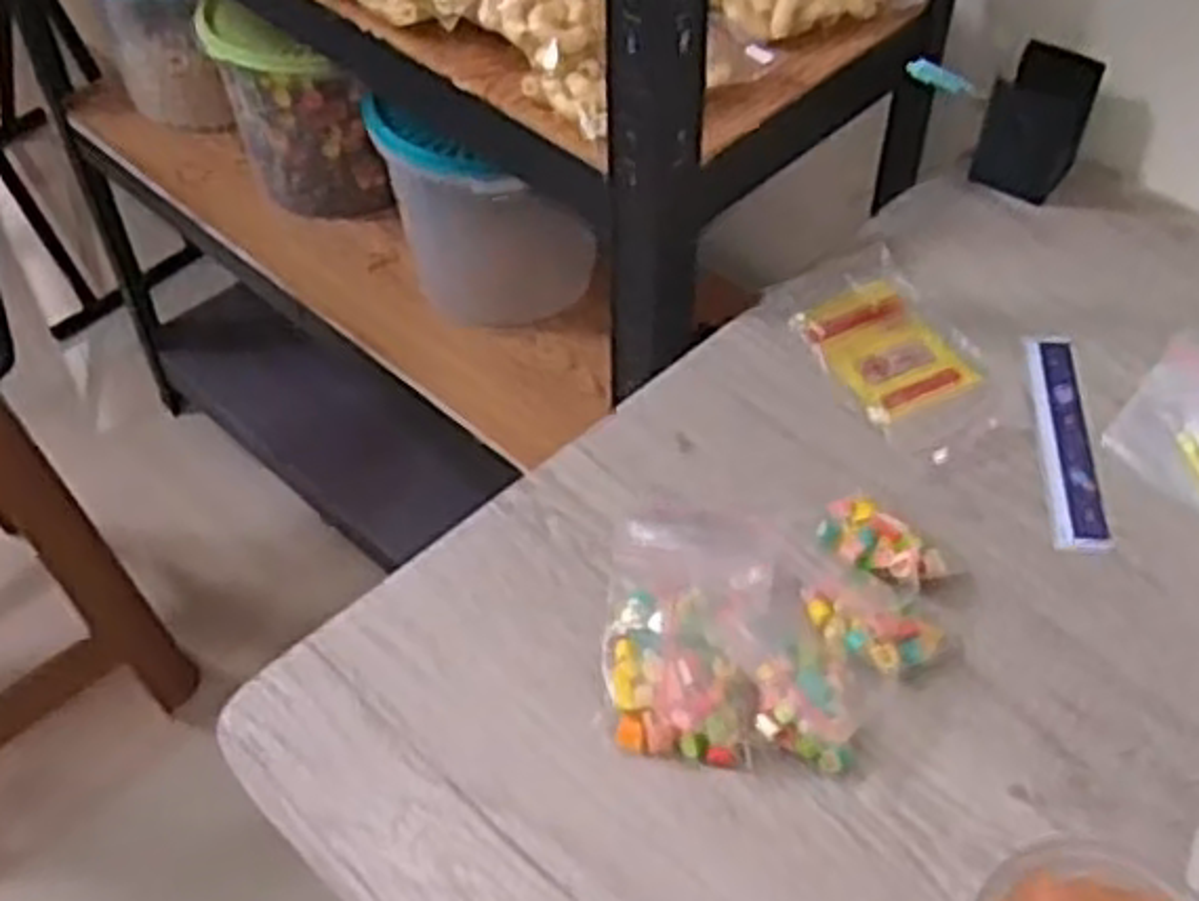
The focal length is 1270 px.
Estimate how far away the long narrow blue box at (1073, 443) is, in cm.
72.1
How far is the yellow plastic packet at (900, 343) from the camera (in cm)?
75.9
